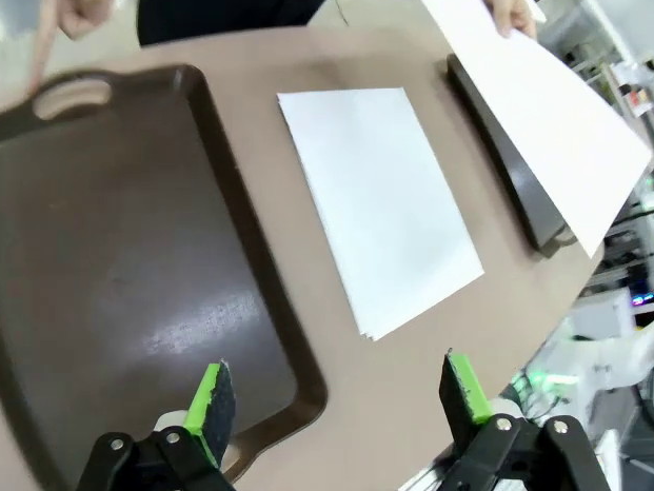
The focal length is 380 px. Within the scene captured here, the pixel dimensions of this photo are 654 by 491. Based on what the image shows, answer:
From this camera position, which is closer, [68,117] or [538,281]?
[68,117]

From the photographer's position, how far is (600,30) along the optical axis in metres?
2.916

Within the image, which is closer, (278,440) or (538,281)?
(278,440)

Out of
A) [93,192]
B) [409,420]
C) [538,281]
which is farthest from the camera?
[538,281]

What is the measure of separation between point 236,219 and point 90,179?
15.2cm

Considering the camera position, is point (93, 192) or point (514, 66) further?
point (514, 66)

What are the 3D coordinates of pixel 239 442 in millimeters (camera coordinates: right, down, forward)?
(-80, 180, 311)

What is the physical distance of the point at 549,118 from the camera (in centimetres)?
32.1

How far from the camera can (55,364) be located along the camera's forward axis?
0.258 m

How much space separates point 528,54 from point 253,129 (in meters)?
0.321

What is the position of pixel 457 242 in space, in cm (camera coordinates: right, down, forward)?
(18.1, -0.4, 50.8)

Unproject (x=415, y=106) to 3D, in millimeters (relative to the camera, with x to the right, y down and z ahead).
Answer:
(133, -209, 539)

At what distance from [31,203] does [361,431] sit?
1.338 feet

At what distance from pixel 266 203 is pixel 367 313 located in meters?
0.161

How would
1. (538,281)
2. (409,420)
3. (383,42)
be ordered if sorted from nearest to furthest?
(409,420) → (383,42) → (538,281)

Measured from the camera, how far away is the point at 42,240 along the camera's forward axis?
27.6 cm

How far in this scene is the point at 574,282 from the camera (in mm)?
654

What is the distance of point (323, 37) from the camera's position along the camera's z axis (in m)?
0.492

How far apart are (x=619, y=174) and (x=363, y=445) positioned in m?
0.386

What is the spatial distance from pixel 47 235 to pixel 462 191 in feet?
1.736

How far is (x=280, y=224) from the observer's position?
1.290ft

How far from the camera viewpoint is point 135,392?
28.5 cm

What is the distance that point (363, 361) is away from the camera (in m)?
0.400
